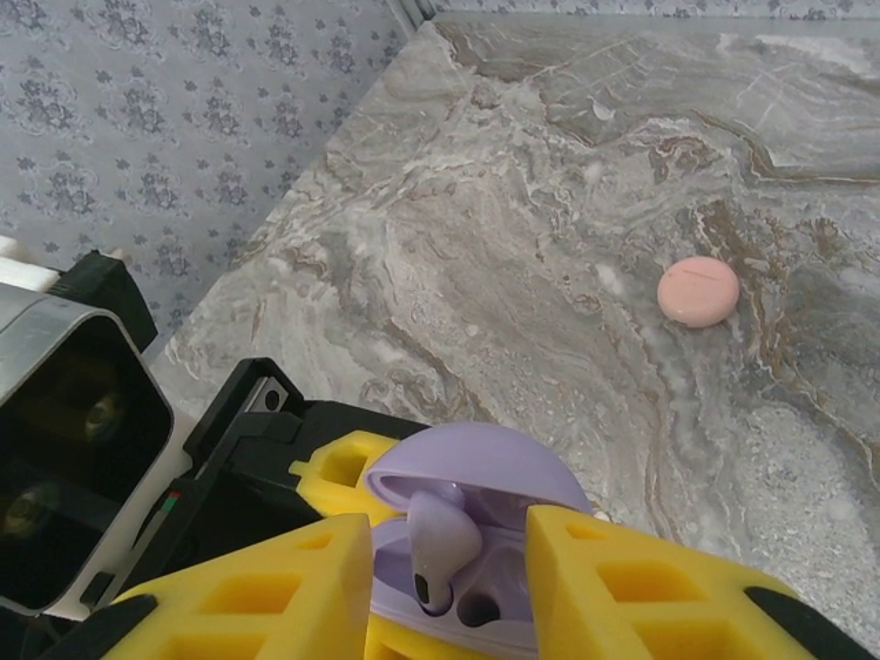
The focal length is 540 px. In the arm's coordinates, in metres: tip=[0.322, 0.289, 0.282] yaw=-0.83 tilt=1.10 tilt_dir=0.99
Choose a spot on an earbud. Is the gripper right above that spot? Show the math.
Earbud: pixel (440, 536)
Going straight down, the gripper lands at: (487, 552)
Error right in the image ≈ -0.009 m
Error up in the image ≈ 0.002 m
Image right, in the arm's axes = (cos(yaw), sin(yaw)) = (cos(-0.83), sin(-0.83)) = (0.675, -0.738)
Image up, in the arm's axes = (-sin(yaw), cos(yaw)) = (0.738, 0.675)
Move = error right · image right + error up · image up = -0.009 · (0.675, -0.738) + 0.002 · (0.738, 0.675) = (-0.005, 0.008) m
Goal = tip + move = (0.322, 0.289) + (-0.005, 0.008) = (0.317, 0.297) m
Length of the move = √((-0.005)² + 0.008²) = 0.009 m
Lined up (within 0.02 m)? 0.009 < 0.02, so yes
